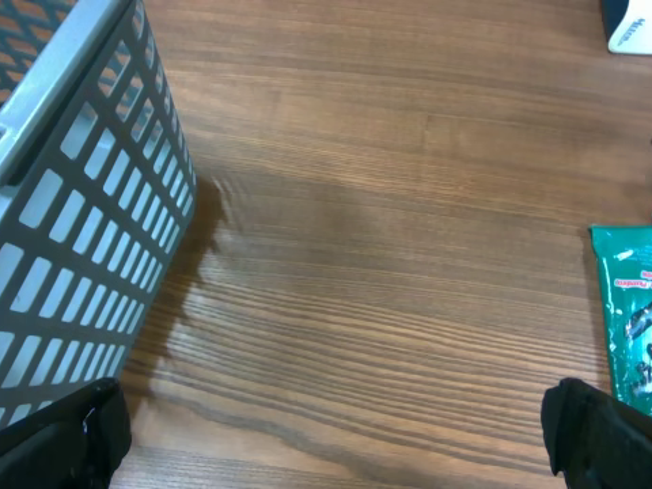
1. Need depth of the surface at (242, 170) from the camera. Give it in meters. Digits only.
0.467
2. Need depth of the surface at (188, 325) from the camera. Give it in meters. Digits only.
0.419
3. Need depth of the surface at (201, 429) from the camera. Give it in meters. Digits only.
0.392
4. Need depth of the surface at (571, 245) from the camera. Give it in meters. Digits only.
0.443
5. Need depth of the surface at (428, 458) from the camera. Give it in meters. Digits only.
0.384
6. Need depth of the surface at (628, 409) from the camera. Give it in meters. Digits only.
0.075
